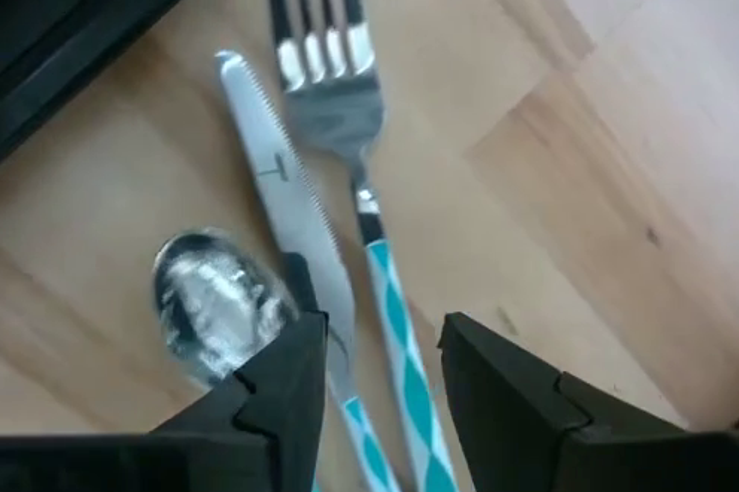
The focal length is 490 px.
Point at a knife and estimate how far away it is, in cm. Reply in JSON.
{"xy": [316, 273], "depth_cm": 15.5}
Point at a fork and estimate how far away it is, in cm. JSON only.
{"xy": [327, 61], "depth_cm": 14.6}
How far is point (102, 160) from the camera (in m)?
0.141
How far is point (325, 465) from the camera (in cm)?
17.0
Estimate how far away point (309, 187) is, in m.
0.151
